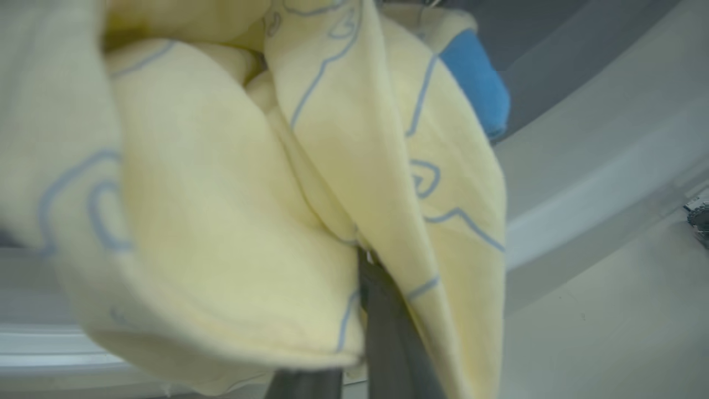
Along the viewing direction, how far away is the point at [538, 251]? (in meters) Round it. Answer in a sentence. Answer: The point at [538, 251] lies at roughly 0.14 meters from the camera.
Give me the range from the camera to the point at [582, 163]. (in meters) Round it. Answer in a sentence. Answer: The point at [582, 163] lies at roughly 0.12 meters from the camera.
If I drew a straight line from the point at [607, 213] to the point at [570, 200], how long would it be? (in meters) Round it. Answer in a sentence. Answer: distance from the point at [607, 213] to the point at [570, 200] is roughly 0.02 meters
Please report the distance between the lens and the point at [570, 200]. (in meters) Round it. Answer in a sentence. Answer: The point at [570, 200] has a depth from the camera of 0.13 meters.
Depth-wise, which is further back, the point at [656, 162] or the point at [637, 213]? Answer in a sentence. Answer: Of the two, the point at [656, 162] and the point at [637, 213], the farther is the point at [637, 213].
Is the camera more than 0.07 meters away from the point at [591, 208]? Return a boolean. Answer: True
